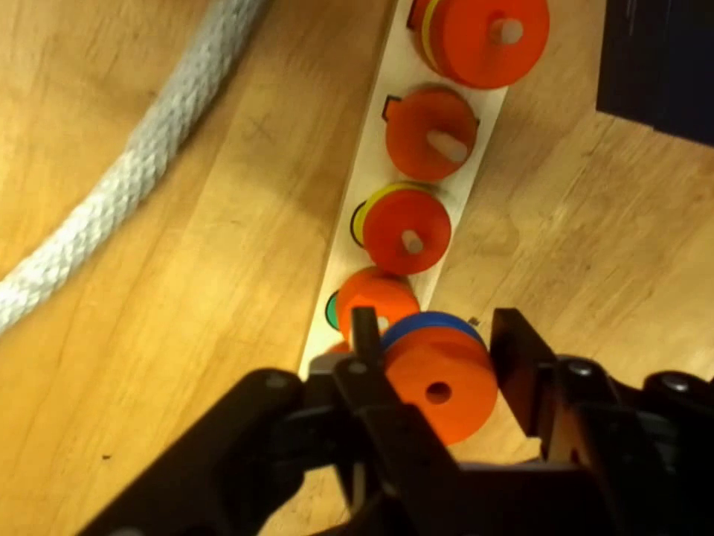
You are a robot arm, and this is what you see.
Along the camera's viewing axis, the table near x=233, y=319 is 27.1 cm out.
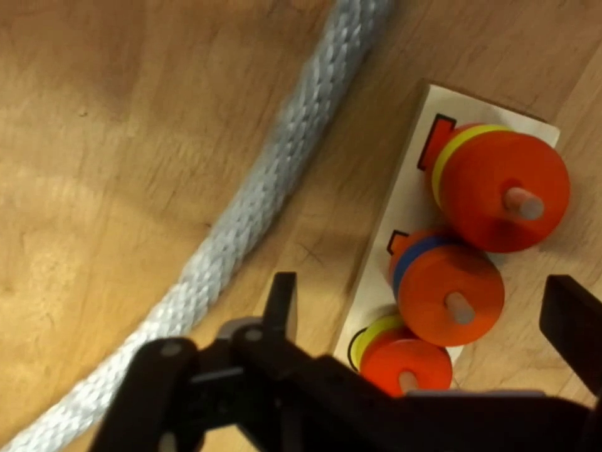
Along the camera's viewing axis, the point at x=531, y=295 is 20.1 cm out.
